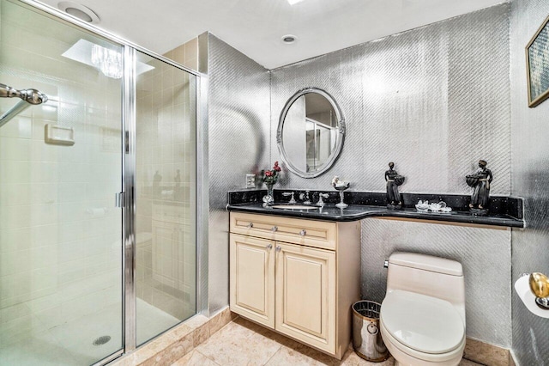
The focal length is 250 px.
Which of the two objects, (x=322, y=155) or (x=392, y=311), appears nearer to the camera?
(x=392, y=311)

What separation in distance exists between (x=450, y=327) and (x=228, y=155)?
1801 mm

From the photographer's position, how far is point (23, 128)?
1.41 m

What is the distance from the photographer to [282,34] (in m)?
1.99

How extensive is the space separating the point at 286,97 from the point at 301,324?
1983 millimetres

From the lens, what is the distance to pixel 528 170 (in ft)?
4.30

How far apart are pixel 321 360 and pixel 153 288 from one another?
49.6 inches

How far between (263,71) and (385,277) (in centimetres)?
217

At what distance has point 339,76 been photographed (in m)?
2.23

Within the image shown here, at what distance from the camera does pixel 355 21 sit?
1811 mm

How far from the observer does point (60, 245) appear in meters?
1.54

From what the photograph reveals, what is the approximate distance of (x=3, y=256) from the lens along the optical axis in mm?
1403

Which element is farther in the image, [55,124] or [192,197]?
[192,197]

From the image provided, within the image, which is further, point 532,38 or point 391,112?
point 391,112

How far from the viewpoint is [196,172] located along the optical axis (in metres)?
1.99

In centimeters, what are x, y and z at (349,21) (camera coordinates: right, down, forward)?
(54, -115, 182)

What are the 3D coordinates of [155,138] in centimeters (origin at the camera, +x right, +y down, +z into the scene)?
(-86, -32, 184)

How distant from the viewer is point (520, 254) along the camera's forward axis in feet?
4.57

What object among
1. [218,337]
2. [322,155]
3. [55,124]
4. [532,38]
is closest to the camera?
[532,38]

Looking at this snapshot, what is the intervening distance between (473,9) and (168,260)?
2.77 m

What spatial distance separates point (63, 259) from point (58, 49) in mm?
1258

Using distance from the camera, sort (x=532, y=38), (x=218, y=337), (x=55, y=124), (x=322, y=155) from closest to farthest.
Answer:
(x=532, y=38)
(x=55, y=124)
(x=218, y=337)
(x=322, y=155)

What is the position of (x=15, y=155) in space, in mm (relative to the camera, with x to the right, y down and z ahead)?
(-1422, -148, 1391)
